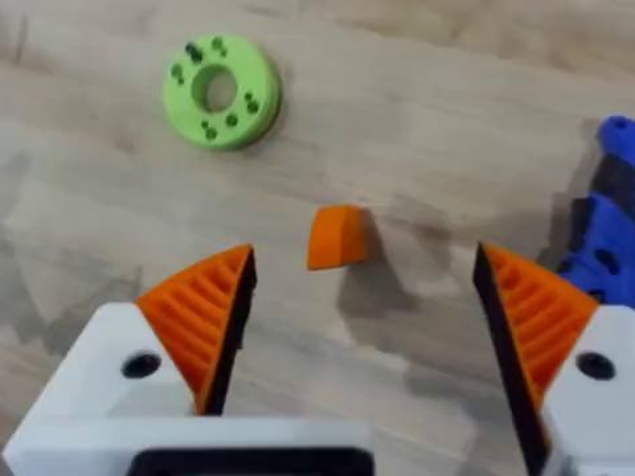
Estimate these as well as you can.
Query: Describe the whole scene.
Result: A camera looks down past a white gripper with ribbed orange fingers toward a pale wood-grain surface. A small orange block sits between and beyond the fingertips, with a green ring with small holes toward the upper left. A blue and black object is partly visible at the right edge, and soft shadows fall across the surface.
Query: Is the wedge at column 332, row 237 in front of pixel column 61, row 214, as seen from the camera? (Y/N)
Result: Y
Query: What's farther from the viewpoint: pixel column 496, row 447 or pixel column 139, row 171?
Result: My answer is pixel column 139, row 171.
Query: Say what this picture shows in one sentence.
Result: A gripper with two orange-and-black fingers is held over a small orange block on a wooden surface, with a green ring and a blue object nearby.
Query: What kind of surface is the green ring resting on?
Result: A light wooden surface
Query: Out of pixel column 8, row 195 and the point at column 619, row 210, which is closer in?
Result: The point at column 619, row 210 is the nearer one.
